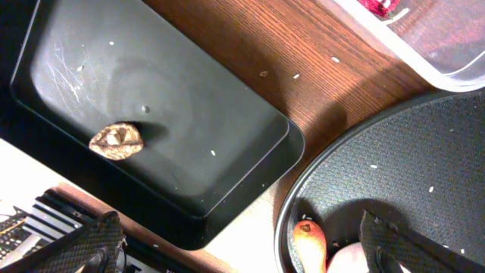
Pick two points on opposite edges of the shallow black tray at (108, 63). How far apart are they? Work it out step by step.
True size: about 17.7 cm
Edges: (84, 188), (180, 33)
Size in the image = sqrt((180 - 84)^2 + (188 - 33)^2) = 182 px
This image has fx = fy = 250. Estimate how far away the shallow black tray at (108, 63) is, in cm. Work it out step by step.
Depth = focal length * true size / size in the image = 250 * 17.7 / 182 = 24.3 cm
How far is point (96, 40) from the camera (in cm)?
22.1
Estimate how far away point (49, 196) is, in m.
0.301
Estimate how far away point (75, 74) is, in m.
0.236
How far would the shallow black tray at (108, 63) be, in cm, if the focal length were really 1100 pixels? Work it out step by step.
Depth = focal length * true size / size in the image = 1100 * 17.7 / 182 = 107.0 cm
